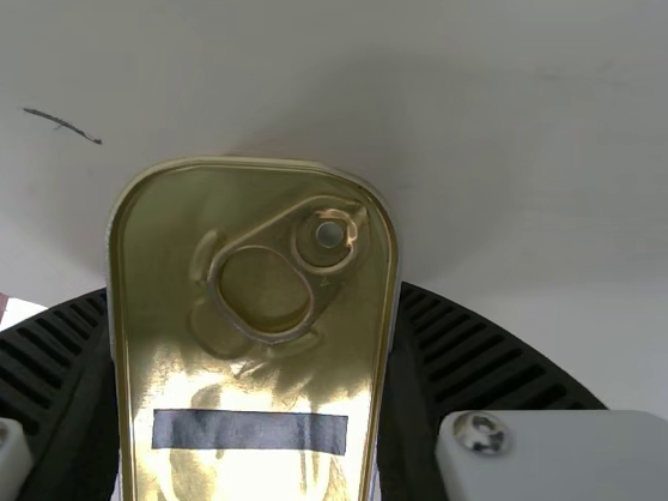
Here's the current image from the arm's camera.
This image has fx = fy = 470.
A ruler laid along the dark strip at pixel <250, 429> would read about 38 millimeters.
